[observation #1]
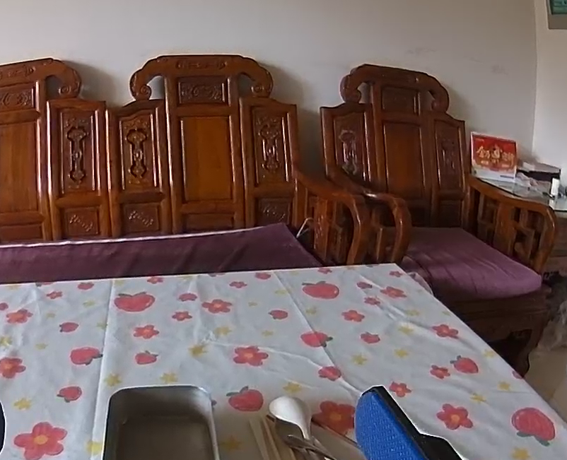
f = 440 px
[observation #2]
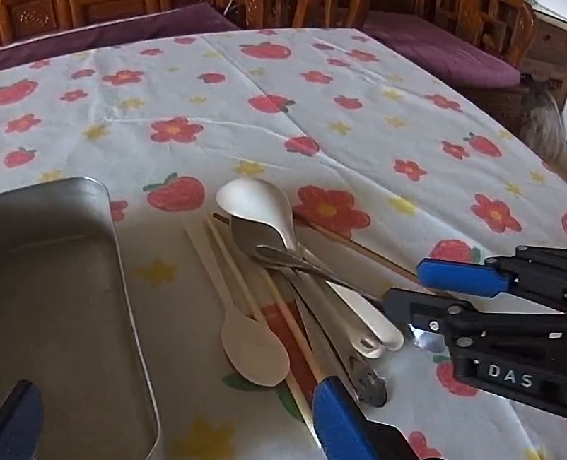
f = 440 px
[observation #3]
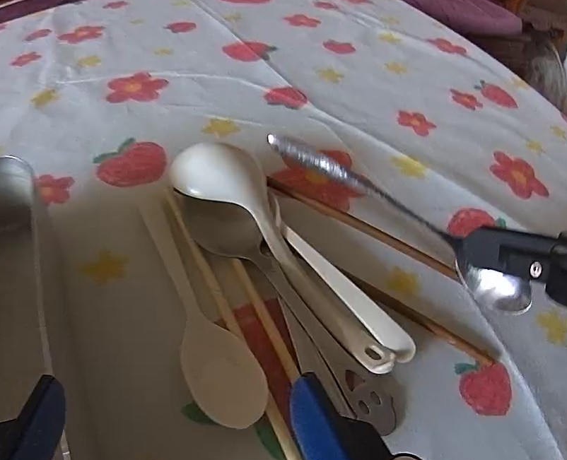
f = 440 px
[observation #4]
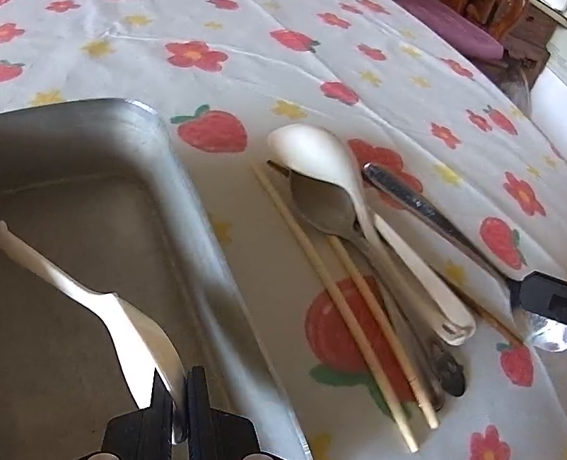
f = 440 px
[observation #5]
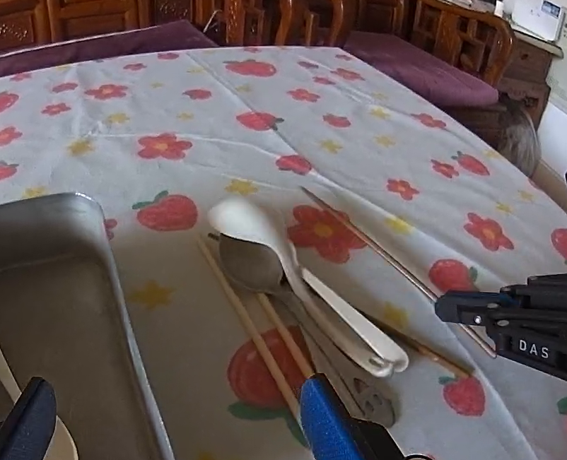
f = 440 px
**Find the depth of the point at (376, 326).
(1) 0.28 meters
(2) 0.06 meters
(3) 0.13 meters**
(1) 0.28 meters

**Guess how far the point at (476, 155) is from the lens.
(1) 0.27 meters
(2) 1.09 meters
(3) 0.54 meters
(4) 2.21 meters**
(3) 0.54 meters

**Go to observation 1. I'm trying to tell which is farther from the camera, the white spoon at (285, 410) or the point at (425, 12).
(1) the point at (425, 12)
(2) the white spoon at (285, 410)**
(1) the point at (425, 12)

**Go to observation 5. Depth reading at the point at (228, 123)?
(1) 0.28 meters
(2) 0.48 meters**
(2) 0.48 meters

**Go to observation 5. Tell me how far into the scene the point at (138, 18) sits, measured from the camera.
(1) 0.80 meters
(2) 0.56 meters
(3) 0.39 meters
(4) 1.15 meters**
(4) 1.15 meters

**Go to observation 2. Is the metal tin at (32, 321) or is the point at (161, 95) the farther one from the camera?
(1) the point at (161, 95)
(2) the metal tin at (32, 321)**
(1) the point at (161, 95)

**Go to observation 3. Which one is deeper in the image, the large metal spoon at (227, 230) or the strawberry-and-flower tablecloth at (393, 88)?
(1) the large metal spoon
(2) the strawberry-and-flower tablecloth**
(2) the strawberry-and-flower tablecloth

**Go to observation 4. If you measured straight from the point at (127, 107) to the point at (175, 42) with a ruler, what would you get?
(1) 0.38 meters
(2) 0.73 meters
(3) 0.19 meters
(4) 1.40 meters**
(3) 0.19 meters

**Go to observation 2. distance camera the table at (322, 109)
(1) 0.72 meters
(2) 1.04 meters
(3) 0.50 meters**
(3) 0.50 meters

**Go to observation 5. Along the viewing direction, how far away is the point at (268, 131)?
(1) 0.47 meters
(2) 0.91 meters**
(1) 0.47 meters

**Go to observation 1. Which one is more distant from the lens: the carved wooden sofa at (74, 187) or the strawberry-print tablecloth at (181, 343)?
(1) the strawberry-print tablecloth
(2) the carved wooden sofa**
(2) the carved wooden sofa

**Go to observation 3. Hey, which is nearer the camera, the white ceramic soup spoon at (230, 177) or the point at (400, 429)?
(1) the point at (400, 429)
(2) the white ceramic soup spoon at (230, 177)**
(1) the point at (400, 429)

